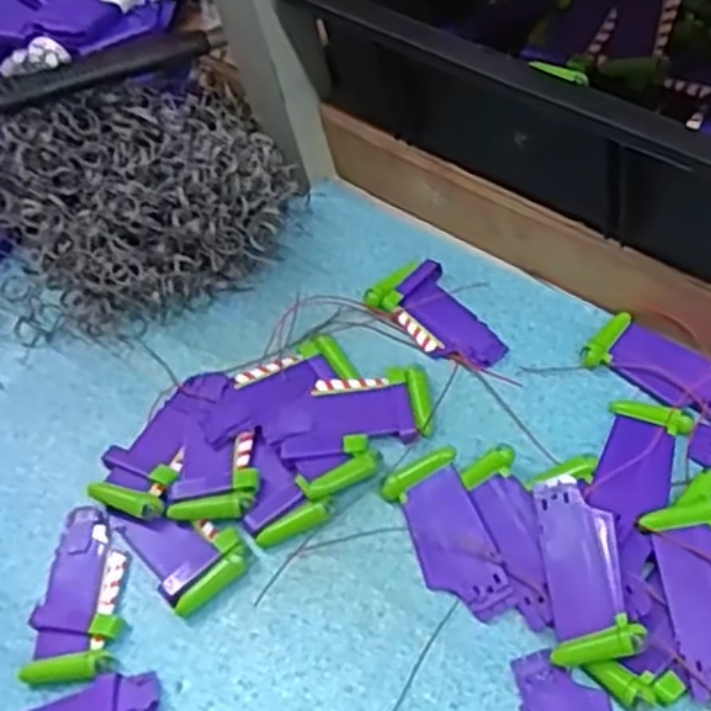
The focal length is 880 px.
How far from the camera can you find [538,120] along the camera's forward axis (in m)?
0.43

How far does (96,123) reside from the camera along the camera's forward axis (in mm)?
570

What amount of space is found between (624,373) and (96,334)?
1.046 ft

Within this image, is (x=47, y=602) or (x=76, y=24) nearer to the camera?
(x=47, y=602)

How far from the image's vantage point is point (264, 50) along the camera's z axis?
0.53 metres

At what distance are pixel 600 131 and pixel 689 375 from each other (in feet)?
0.49

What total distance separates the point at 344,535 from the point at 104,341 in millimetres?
208

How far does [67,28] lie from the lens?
632mm

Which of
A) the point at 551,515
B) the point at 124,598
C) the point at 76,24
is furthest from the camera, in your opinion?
the point at 76,24

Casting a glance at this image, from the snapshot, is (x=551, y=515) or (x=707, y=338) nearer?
(x=551, y=515)

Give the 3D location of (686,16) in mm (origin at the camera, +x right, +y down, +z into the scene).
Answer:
(201, -206, 511)

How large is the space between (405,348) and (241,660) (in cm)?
19.2

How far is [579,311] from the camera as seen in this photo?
518 millimetres

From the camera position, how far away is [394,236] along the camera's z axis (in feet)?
1.90

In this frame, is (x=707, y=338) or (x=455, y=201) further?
(x=455, y=201)

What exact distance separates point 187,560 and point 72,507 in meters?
0.08

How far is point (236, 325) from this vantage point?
22.07 inches

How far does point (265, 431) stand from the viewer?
1.593 ft

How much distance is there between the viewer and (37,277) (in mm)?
599

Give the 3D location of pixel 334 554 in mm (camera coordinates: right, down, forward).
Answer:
(-9, 100, 451)

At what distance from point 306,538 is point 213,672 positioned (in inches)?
2.95

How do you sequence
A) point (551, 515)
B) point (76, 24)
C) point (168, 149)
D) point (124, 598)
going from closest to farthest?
point (551, 515) < point (124, 598) < point (168, 149) < point (76, 24)

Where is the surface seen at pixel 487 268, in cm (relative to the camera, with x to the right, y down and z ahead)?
(8.4, -5.5, 54.9)
